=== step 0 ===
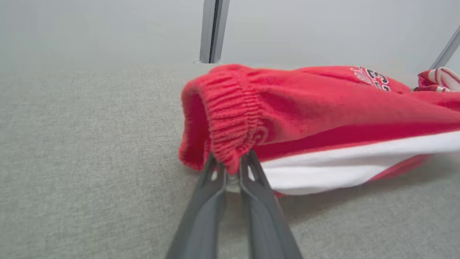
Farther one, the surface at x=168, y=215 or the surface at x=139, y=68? surface at x=139, y=68
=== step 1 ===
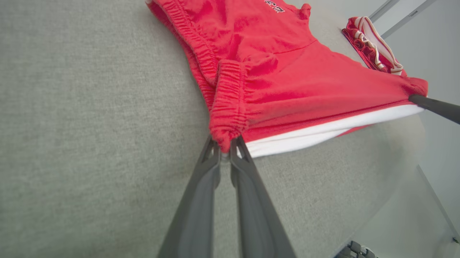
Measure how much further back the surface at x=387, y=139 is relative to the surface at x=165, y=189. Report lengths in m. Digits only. 0.163
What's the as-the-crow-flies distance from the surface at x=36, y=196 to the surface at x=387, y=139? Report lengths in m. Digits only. 0.428
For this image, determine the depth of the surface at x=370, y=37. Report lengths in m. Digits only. 0.386
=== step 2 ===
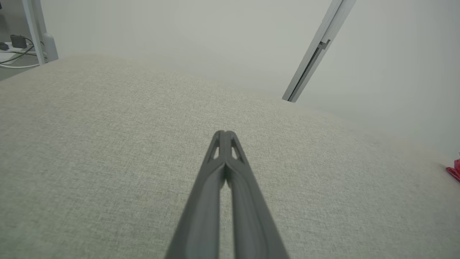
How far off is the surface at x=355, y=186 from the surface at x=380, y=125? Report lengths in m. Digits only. 0.758
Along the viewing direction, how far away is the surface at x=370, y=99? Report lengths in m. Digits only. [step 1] 0.211
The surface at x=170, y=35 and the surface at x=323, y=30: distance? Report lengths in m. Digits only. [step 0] 0.478
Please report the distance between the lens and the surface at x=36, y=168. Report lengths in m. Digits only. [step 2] 0.151
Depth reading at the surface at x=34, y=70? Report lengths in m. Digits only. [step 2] 0.276
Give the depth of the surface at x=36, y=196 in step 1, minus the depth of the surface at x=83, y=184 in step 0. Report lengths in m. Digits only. -0.064
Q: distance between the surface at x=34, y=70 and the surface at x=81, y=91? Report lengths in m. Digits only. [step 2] 0.114
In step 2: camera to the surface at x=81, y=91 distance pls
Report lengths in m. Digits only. 0.256
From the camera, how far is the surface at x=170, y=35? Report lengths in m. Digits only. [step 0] 0.605
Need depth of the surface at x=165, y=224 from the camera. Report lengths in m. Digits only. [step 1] 0.121
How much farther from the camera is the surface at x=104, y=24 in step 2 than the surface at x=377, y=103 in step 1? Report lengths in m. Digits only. 0.423
